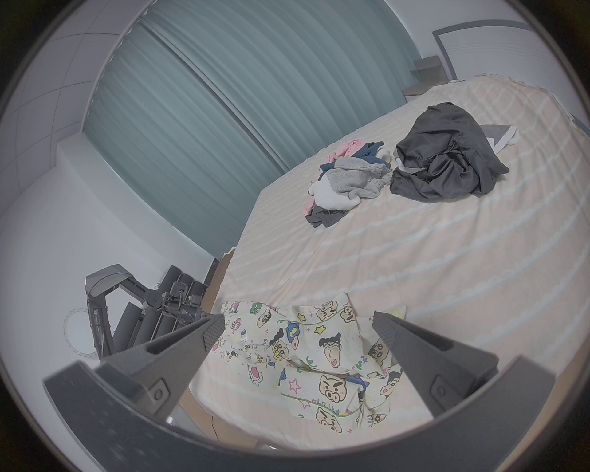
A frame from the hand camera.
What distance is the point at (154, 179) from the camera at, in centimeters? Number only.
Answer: 140.3
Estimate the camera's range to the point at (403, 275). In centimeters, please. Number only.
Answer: 26.1
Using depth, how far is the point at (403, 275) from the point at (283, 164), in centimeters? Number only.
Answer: 140.9
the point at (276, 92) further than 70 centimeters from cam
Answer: yes
